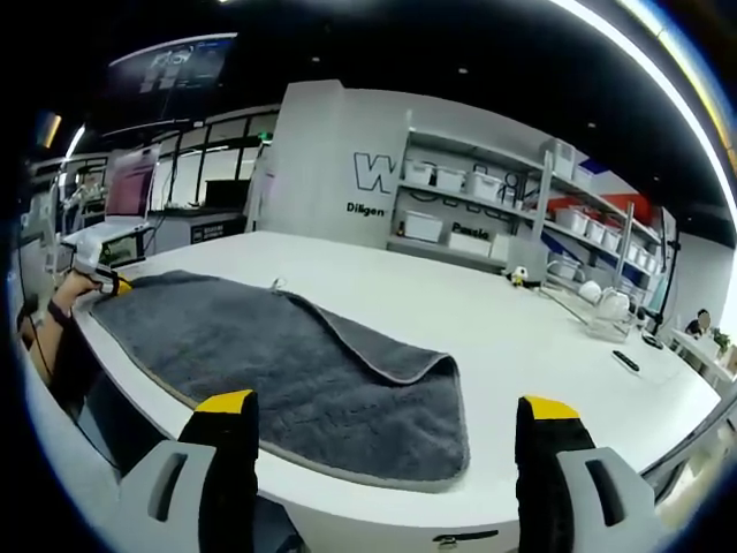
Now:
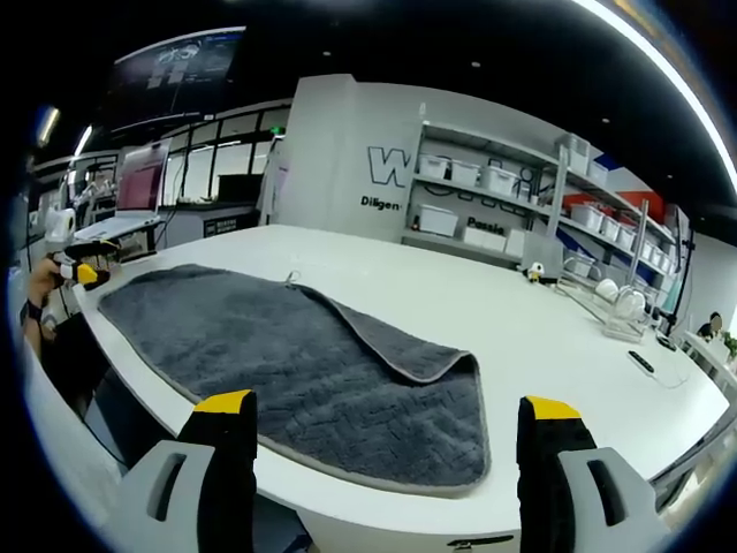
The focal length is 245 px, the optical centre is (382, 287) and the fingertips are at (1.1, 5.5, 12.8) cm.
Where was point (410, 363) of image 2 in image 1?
[390, 365]
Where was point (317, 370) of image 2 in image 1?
[301, 372]
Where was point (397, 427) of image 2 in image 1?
[378, 426]
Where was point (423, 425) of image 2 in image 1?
[403, 424]
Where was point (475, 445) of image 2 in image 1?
[454, 442]
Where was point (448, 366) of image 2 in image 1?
[427, 368]
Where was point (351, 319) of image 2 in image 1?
[335, 324]
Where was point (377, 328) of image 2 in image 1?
[360, 333]
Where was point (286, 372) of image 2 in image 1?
[272, 374]
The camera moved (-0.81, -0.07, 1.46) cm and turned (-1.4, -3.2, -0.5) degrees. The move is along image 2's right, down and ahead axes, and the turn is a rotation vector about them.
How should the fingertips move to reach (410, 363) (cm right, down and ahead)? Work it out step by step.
Match in image 1: (390, 365)
Lens distortion: small
Corrected for the turn = (390, 365) rotated by (1.4, 3.2, 0.5) degrees = (403, 359)
Disparity in x = 403 − 410 = -7 px, too small to triangulate
Depth ≈ 30.5 cm
Right of the camera ≈ 3.6 cm
Down from the camera ≈ 9.9 cm
Offset = (right, down, depth) − fingertips = (3.6, 9.9, 30.5) − (1.1, 5.5, 12.8) = (2.5, 4.4, 17.7) cm
Between the fingers? no
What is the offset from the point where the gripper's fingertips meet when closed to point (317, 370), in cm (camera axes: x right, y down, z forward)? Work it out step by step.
Match in image 1: (301, 372)
Lens distortion: small
Corrected for the turn = (301, 372) rotated by (1.4, 3.2, 0.5) degrees = (316, 363)
Disparity in y = 363 − 370 = -7 px, too small to triangulate
Depth ≈ 27.2 cm
Right of the camera ≈ -7.8 cm
Down from the camera ≈ 9.9 cm
Offset = (right, down, depth) − fingertips = (-7.8, 9.9, 27.2) − (1.1, 5.5, 12.8) = (-8.9, 4.4, 14.4) cm
Between the fingers? no
